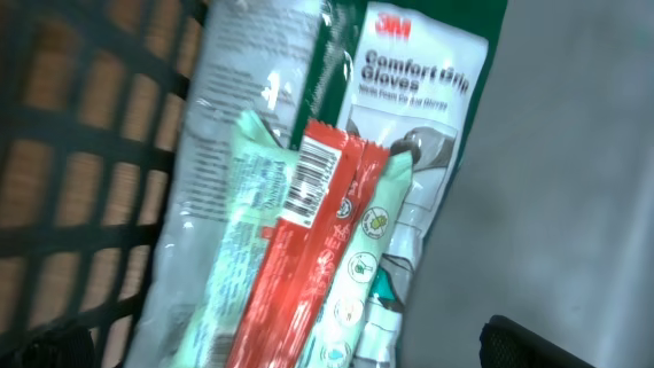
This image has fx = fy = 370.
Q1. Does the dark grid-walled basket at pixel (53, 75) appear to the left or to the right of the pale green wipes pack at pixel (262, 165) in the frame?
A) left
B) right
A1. A)

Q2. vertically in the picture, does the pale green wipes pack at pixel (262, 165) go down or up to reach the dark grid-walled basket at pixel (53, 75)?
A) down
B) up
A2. B)

